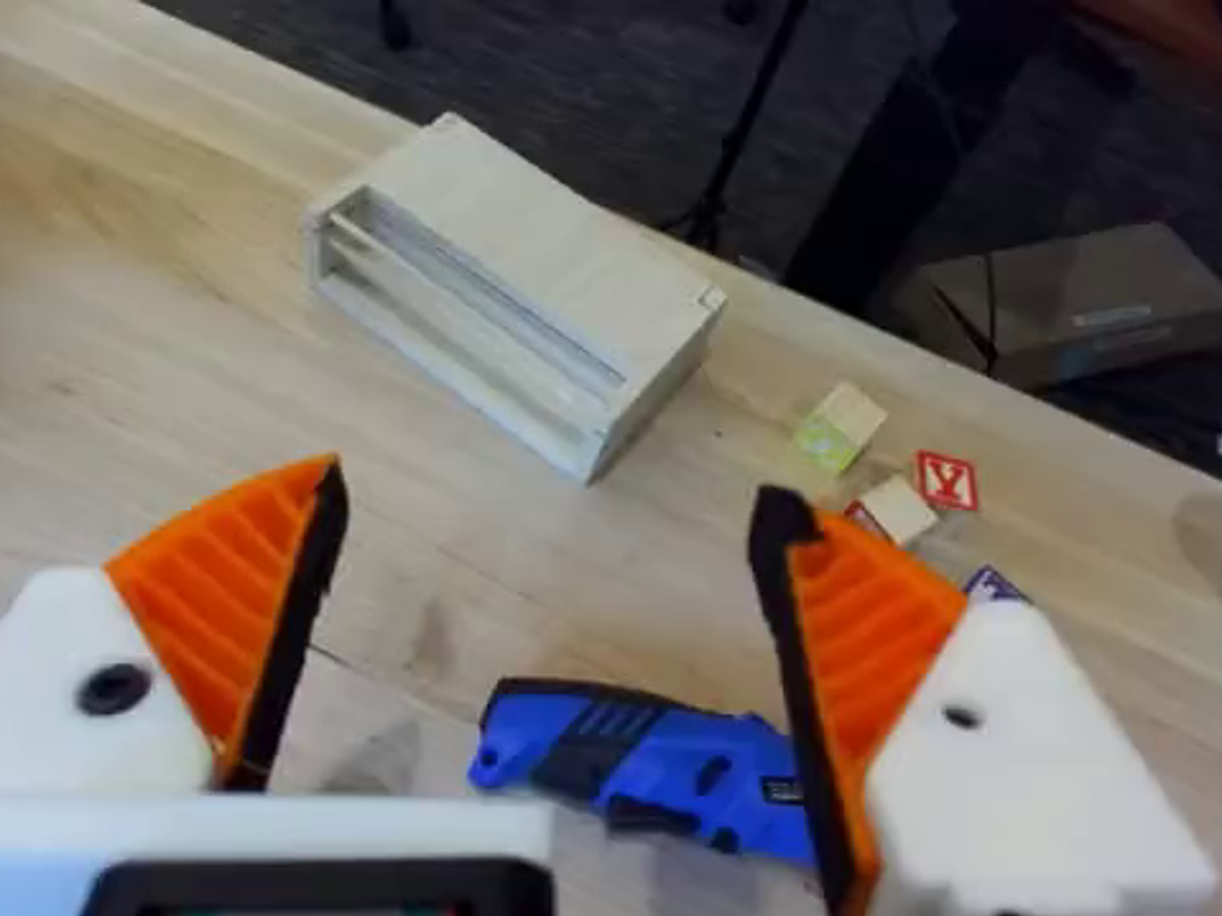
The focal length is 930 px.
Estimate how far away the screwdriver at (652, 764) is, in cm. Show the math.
Actual span ≈ 5.3 cm
Edges: (639, 834), (666, 698)
Span in the image = √((666 − 639)² + (834 − 698)²) = 139 px
Distance = focal length × actual span / span in the image = 930 × 5.3 / 139 = 35.5 cm
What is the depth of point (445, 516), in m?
0.43
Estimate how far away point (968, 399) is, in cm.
53.1
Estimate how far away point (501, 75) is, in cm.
205.1
